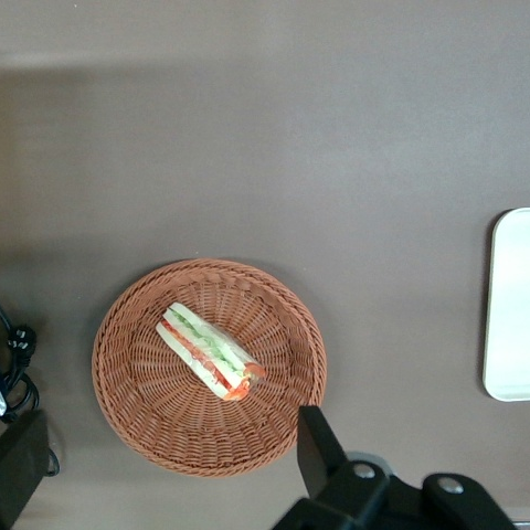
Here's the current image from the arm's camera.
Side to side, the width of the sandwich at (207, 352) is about 2 in.
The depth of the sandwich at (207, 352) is 19 in.
